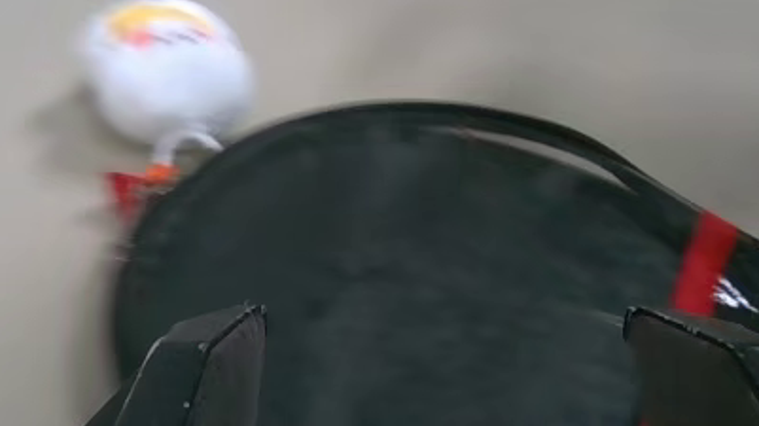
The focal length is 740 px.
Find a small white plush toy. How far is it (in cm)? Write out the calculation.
Location: (167, 65)
Edge pixels: (103, 113), (236, 36)
Apparent size = sqrt((236 - 103)**2 + (113 - 36)**2) = 154 px
True size ~ 6.2 cm
Depth = focal length * true size / apparent size = 740 * 6.2 / 154 = 29.8 cm
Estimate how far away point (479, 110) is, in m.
0.291
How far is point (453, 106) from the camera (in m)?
0.291
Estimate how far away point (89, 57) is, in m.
0.286
